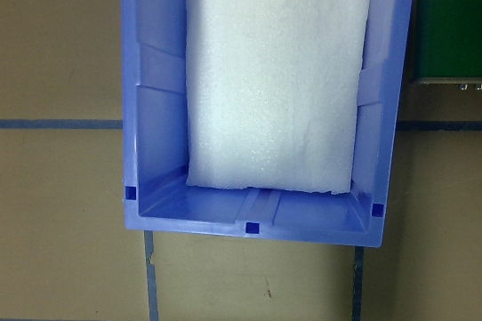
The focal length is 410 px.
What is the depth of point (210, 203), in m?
0.370
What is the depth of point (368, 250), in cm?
46.5
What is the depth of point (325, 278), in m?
0.473
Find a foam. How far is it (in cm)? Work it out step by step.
Position in the image: (273, 57)
Edges: (188, 92), (356, 92)
Size in the image = 356 - 188 = 168 px
Actual size ~ 15.9 cm
Depth = focal length * actual size / size in the image = 410 * 15.9 / 168 = 38.8 cm
